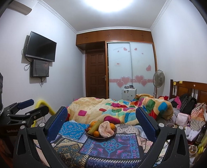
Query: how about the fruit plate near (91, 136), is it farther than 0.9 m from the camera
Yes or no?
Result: No
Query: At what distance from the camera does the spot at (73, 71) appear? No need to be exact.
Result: Roughly 2.4 m
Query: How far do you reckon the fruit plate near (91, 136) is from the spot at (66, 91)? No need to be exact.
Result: Roughly 1.8 m
